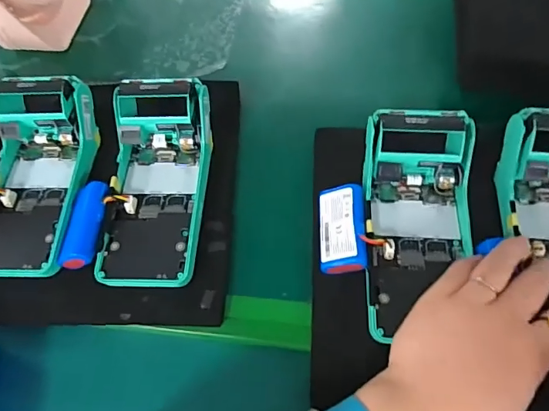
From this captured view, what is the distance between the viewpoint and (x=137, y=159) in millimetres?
395

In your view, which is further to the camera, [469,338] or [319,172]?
[319,172]

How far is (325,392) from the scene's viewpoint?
0.30 metres

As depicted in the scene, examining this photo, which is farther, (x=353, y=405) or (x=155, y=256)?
(x=155, y=256)

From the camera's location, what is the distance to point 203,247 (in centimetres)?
35.7

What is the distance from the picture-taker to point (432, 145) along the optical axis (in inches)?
14.28

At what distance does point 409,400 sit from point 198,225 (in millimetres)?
196

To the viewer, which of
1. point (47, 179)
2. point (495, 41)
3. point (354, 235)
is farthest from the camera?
point (495, 41)

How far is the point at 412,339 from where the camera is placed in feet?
0.90

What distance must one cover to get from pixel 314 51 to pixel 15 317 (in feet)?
1.26

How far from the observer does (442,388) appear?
0.25 metres

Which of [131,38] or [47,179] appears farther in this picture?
[131,38]

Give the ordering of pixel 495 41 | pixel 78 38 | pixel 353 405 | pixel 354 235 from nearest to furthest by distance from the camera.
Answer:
1. pixel 353 405
2. pixel 354 235
3. pixel 495 41
4. pixel 78 38

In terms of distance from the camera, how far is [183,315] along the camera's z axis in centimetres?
33.3

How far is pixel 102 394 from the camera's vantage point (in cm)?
33.8

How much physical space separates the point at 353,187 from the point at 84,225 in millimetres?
213

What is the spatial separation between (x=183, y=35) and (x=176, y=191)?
0.732ft

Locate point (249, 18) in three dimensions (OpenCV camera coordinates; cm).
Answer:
(-2.9, -21.6, 50.3)

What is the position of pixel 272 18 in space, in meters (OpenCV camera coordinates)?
(-0.003, -0.215, 0.503)

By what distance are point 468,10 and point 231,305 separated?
0.38 metres

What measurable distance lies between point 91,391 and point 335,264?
0.686 feet

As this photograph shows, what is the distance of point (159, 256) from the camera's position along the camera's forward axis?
1.108 ft

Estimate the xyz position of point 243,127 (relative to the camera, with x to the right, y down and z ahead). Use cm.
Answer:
(-3.2, -7.8, 43.8)
